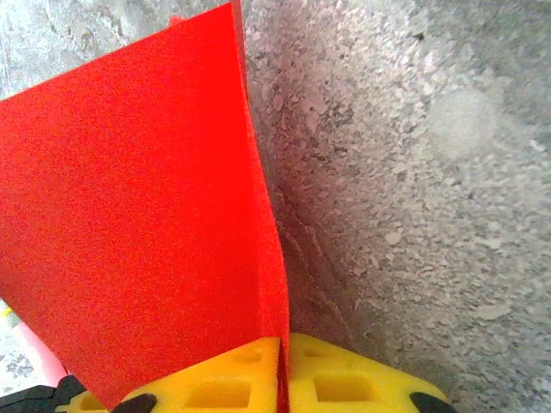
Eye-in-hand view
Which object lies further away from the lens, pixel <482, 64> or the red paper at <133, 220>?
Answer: the red paper at <133, 220>
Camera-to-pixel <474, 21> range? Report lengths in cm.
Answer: 6.2 cm
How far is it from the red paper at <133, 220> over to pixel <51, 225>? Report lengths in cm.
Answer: 2.2 cm
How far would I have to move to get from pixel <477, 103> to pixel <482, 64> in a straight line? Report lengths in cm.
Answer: 0.6 cm
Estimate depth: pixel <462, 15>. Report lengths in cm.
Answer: 6.3 cm
